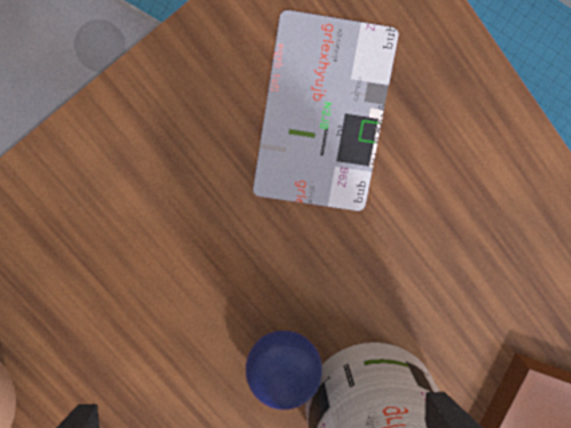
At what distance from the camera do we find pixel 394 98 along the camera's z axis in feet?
0.996

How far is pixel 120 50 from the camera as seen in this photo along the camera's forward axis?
0.961 feet

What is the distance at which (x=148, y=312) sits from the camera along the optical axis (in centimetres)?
32.4

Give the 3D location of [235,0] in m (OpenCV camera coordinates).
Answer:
(-0.022, -0.095, 0.289)

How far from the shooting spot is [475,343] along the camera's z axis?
33.7 cm

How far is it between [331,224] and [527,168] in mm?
97

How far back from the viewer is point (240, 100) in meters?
0.300

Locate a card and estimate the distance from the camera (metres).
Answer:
[324,110], 0.303 metres

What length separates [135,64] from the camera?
29.4 cm

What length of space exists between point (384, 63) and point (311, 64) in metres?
0.034

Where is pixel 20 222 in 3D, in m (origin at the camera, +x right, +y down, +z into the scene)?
(-0.126, 0.004, 0.309)

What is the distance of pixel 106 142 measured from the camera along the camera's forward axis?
0.302 m

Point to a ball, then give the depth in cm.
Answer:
[283, 370], 29.7 cm

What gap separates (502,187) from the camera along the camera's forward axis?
1.040ft

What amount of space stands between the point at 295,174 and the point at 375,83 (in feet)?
0.183
